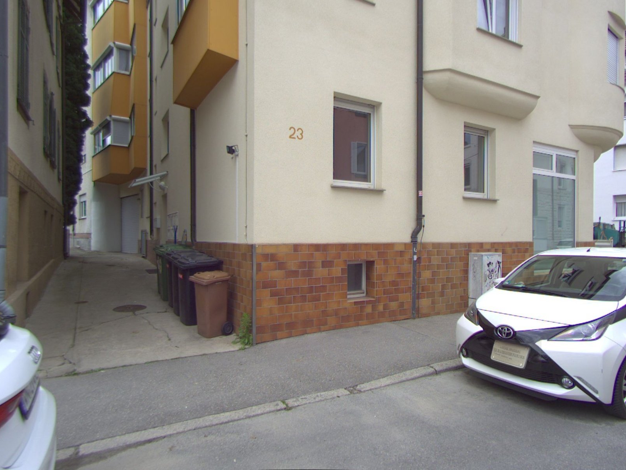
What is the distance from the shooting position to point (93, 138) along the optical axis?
746 inches

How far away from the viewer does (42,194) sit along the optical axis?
30.1 ft

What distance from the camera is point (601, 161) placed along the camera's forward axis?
2298cm

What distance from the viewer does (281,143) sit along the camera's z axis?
5.68 meters

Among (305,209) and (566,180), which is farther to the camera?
(566,180)

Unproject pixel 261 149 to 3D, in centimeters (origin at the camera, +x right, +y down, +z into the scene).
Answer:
(-73, -117, 549)

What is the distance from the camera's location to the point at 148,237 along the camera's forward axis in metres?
13.9

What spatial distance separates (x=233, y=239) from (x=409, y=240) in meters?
3.08

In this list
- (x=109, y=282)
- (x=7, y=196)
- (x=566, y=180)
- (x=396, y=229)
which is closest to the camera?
(x=7, y=196)

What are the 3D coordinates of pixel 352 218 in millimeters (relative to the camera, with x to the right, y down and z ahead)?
(651, -252, 6335)

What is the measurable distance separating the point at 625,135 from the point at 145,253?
85.6 ft

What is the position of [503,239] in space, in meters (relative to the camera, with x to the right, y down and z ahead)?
(4.09, 0.10, 8.32)

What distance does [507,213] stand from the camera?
27.7 feet

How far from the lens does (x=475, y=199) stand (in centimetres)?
794

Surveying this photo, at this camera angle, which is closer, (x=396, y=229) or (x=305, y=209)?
(x=305, y=209)

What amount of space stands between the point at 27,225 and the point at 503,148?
9.53 m

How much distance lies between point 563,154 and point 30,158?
12.2m

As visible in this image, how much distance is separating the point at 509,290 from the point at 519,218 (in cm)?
515

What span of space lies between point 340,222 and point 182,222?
468cm

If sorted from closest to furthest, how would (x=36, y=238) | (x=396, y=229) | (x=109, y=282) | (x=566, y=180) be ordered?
(x=396, y=229) < (x=36, y=238) < (x=109, y=282) < (x=566, y=180)

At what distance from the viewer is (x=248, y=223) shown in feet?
17.9

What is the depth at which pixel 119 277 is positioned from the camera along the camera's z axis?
10.1 meters

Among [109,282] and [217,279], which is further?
[109,282]
